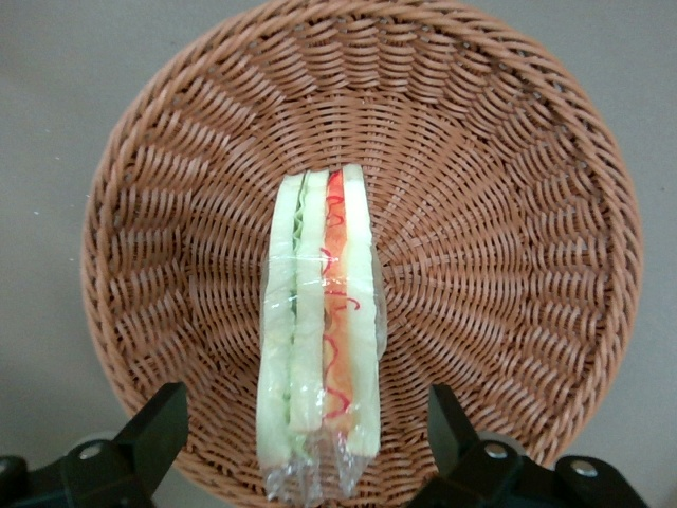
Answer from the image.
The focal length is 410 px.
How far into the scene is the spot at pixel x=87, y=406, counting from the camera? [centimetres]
28.3 centimetres from the camera.
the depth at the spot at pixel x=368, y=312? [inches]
The spot at pixel x=368, y=312 sits about 7.1 inches away.
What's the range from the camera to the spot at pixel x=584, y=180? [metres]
I'd estimate 0.211 metres.
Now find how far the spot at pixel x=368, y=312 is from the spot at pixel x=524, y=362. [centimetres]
Estimated: 13.1 centimetres.
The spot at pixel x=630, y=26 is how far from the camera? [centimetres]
24.9 centimetres, roughly.
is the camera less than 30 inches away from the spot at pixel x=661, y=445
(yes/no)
Yes.
